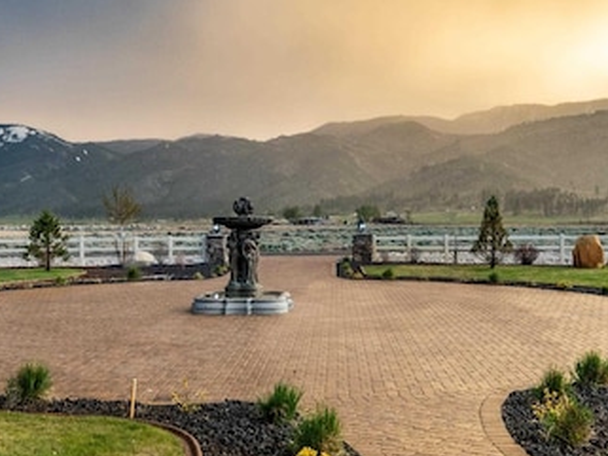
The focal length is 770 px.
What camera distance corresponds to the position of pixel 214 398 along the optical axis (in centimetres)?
901

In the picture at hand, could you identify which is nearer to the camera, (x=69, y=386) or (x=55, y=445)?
(x=55, y=445)

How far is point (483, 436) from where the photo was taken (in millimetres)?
7374

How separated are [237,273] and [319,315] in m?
2.61

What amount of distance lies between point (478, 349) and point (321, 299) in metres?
7.63

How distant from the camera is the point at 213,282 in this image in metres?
24.1

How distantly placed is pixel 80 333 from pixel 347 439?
7.95m

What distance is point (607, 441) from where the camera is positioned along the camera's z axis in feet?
23.8

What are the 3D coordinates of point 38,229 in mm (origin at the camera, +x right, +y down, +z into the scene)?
(-9645, 78, 27223)

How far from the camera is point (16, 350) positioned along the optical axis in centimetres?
1193

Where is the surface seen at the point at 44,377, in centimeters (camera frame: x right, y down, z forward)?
(-286, 165, 824)

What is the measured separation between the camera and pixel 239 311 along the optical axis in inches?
672

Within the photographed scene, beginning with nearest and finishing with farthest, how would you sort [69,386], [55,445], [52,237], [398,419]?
[55,445]
[398,419]
[69,386]
[52,237]

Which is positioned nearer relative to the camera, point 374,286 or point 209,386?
point 209,386

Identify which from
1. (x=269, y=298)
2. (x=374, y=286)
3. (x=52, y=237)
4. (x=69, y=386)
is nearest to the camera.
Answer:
(x=69, y=386)

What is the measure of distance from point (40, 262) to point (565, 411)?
2674 centimetres

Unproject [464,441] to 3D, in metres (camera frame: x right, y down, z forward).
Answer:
(1.48, 1.98, 7.18)

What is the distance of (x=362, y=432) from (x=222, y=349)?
535 centimetres

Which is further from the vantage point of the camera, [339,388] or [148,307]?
[148,307]

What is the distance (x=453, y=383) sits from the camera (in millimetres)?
9733

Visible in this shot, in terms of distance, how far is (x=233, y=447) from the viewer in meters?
6.80

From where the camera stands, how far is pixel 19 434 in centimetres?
666

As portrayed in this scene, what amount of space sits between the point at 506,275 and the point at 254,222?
35.4ft
